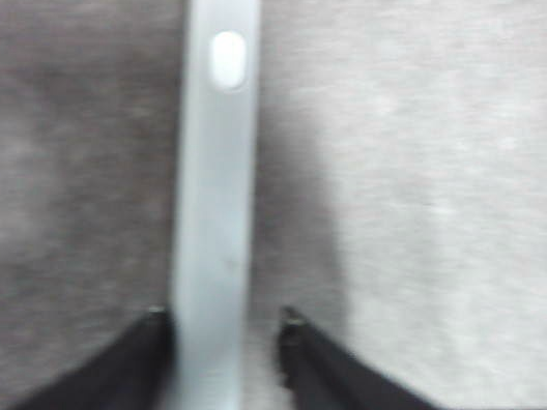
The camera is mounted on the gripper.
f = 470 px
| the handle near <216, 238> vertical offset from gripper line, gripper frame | up by 3 cm |
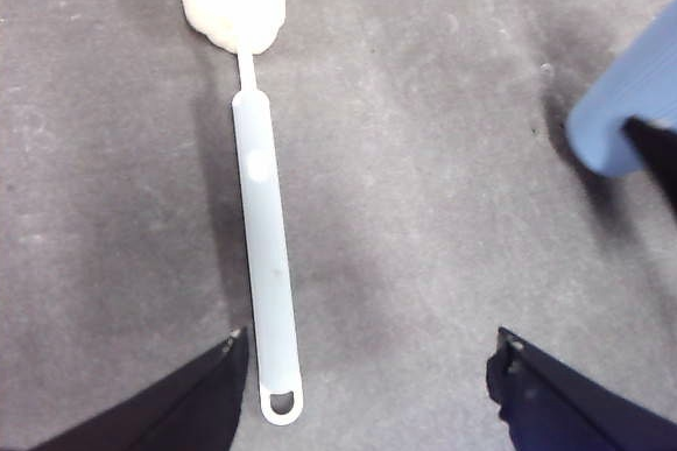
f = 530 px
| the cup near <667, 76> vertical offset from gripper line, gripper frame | up by 6 cm |
